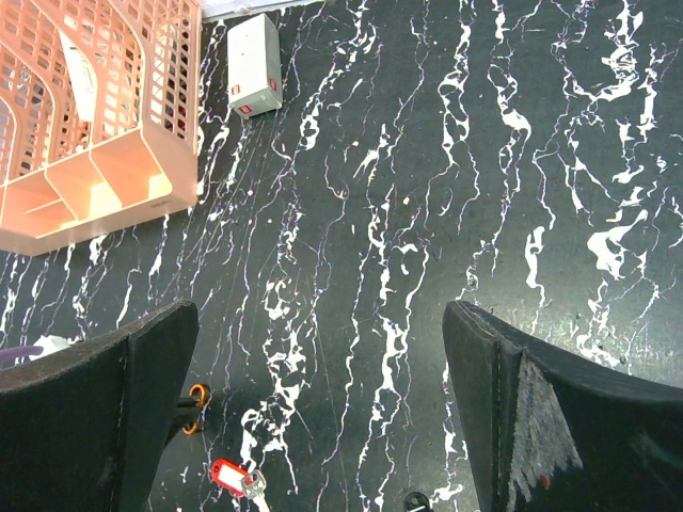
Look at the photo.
Query: Please tell me the depth of point (529, 52) as seen from the camera.
Options: 735 millimetres | 390 millimetres
Result: 390 millimetres
Query: From the camera's point of view, is the small white box at (254, 77) or the red-headed key at (228, 473) farther away?
Options: the small white box | the red-headed key
Result: the small white box
Query: Along the viewing direction, how far away is the orange file organiser at (75, 128)?
Options: 1013 millimetres | 589 millimetres
Result: 589 millimetres
Query: Depth of point (105, 162) from the viewer?
Options: 969 millimetres | 496 millimetres
Result: 496 millimetres
Query: Find the distance between point (518, 410) and the camera.
Options: 34 millimetres | 147 millimetres | 90 millimetres | 56 millimetres
Result: 90 millimetres
